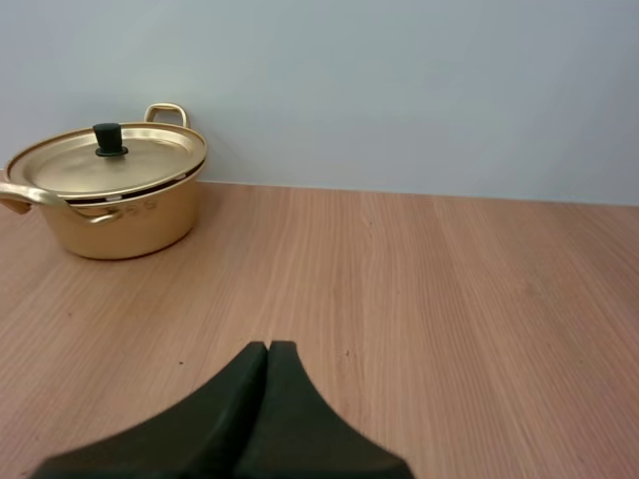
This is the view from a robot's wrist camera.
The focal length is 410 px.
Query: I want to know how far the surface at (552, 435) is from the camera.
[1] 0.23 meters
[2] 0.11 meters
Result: [1]
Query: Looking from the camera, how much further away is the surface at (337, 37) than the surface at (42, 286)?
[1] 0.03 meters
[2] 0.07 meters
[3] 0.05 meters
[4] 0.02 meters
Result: [2]
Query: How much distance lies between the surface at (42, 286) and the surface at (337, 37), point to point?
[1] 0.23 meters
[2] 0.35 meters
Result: [2]
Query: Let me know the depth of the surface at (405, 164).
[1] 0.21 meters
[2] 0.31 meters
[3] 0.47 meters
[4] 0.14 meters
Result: [3]
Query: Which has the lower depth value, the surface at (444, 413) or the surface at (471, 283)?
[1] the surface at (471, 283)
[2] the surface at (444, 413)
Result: [2]
